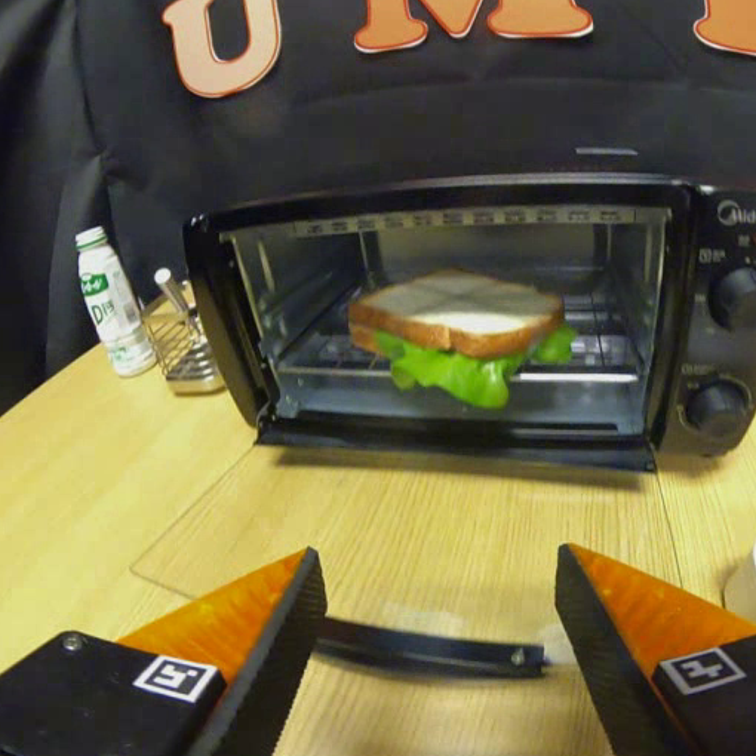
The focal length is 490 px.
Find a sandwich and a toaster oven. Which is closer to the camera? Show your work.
Sandwich: at (457, 326), depth ≈ 24.9 cm
Toaster oven: at (660, 252), depth ≈ 21.0 cm
Depths: 21.0 < 24.9
Answer: toaster oven
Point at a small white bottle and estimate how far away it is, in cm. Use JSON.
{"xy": [113, 307], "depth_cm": 41.9}
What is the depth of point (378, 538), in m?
0.251
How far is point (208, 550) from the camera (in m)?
0.246
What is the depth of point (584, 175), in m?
0.192
